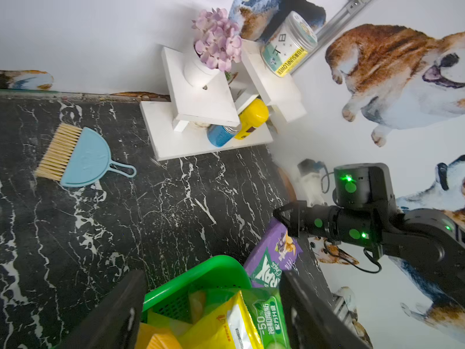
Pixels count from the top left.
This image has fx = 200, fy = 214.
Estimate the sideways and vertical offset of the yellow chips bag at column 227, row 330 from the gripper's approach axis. 16 mm to the right; 185 mm down
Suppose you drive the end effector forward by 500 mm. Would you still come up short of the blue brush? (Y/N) N
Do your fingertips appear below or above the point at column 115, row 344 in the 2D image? above
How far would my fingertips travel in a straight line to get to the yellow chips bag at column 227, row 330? about 198 mm
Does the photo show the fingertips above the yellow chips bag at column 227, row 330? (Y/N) Y
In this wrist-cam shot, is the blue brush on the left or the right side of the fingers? left
